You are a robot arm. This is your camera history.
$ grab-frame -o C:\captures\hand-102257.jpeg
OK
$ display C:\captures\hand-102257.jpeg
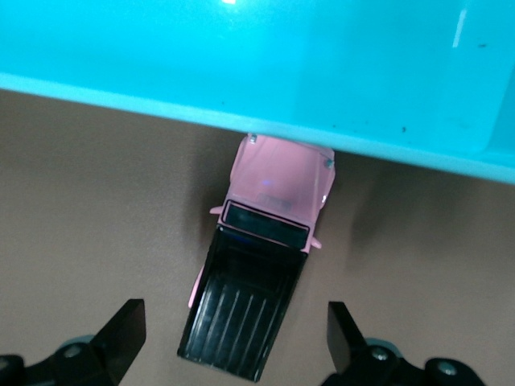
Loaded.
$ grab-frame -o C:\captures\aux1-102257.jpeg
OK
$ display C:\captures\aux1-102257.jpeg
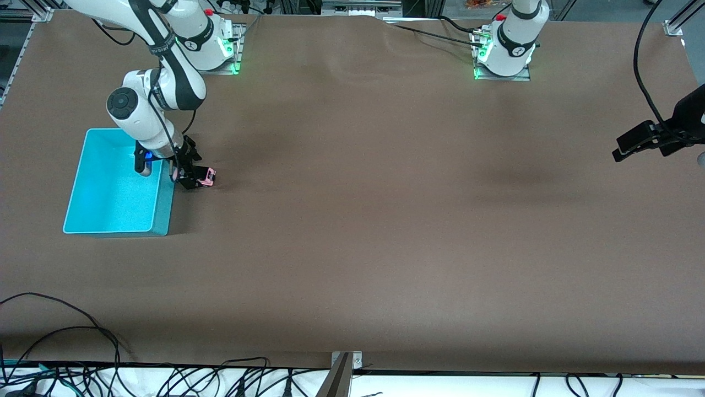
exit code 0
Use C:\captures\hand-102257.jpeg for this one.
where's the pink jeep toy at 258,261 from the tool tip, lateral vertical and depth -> Head 0.01 m to the right, 0.03 m up and 0.00 m back.
